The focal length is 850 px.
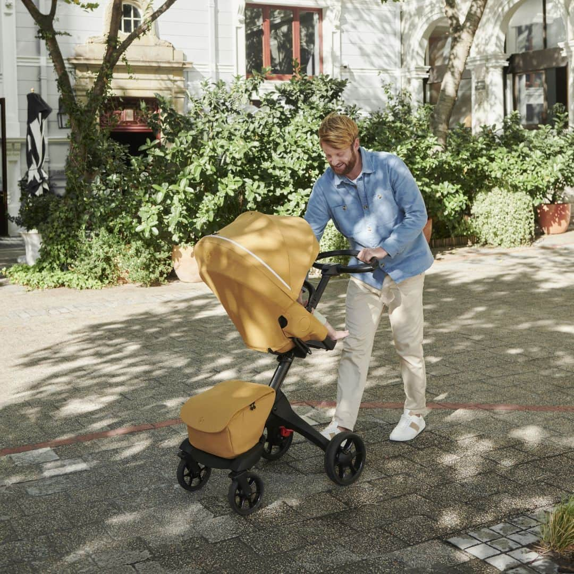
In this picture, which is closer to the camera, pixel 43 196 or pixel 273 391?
pixel 273 391

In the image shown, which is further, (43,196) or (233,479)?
(43,196)

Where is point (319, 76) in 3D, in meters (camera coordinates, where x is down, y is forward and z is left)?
(-3.25, 13.12, -0.51)

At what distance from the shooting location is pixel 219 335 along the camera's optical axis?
8273 mm

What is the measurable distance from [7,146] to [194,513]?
53.7 feet

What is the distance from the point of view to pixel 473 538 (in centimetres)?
370

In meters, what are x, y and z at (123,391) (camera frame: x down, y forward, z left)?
(0.78, 6.36, 1.22)

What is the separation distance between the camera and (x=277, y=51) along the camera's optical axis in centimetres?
2234

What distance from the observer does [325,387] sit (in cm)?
630

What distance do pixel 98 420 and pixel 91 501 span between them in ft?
4.71

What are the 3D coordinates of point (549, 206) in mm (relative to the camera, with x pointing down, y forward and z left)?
(-1475, 15562, -4805)

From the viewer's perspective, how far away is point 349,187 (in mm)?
4660

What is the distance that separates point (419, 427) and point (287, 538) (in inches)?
61.3

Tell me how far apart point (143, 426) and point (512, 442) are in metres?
2.29

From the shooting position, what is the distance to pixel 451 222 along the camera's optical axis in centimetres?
1427

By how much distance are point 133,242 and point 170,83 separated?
10.1 metres

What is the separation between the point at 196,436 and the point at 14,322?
19.0 ft

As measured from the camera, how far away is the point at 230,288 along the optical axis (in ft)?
13.0

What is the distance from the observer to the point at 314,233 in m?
4.70

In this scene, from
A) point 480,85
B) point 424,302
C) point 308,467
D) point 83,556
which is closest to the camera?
point 83,556

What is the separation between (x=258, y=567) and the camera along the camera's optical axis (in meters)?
3.49

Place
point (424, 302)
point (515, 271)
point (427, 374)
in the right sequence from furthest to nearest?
point (515, 271) > point (424, 302) > point (427, 374)

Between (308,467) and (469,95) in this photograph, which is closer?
(308,467)
